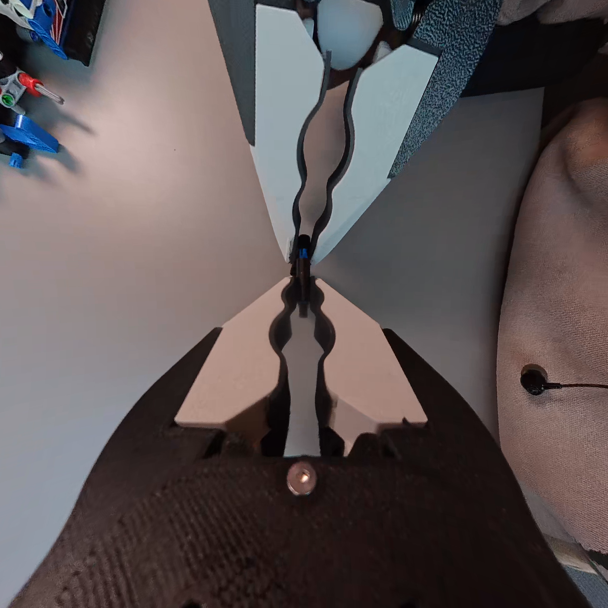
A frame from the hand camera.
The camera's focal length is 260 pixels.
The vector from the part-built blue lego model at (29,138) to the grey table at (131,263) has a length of 0.091 meters.
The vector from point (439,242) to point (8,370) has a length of 0.306 meters.
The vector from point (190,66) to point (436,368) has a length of 0.282 meters.
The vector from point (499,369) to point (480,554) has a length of 0.179 meters.
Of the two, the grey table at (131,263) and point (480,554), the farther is the grey table at (131,263).
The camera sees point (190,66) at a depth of 0.181 meters.
